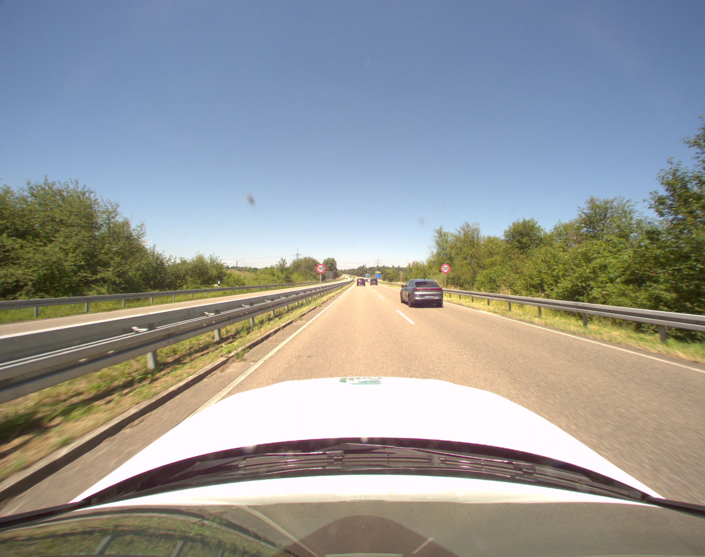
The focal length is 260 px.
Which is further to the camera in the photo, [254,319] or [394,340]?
[254,319]

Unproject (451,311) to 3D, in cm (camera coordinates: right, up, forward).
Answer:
(422, -154, 1190)

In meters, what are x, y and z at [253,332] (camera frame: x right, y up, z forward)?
(-2.69, -1.42, 6.85)

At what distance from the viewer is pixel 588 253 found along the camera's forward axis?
11915 mm

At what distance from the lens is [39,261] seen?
15177mm

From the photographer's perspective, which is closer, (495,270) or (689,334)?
(689,334)

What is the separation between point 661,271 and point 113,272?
27163mm

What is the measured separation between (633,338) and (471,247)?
78.3 ft

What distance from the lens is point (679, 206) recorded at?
7.91 metres

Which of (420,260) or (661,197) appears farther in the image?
(420,260)

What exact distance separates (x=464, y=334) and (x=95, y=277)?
24795 millimetres

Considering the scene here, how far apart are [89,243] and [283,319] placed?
18.3 metres

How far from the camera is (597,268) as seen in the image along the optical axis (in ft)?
34.5

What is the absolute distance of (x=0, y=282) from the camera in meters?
15.6

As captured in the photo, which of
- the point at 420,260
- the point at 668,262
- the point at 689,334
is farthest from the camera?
the point at 420,260

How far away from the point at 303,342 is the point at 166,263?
88.3 feet

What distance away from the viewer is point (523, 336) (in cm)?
667

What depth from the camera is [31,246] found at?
49.2 feet

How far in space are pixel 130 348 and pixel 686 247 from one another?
553 inches

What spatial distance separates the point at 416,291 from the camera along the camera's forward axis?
516 inches

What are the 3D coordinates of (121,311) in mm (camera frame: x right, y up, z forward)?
(-11904, -1736, 13290)

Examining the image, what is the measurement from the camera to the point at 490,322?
8.64 meters

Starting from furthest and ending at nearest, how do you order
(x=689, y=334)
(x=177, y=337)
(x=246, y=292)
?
1. (x=246, y=292)
2. (x=689, y=334)
3. (x=177, y=337)
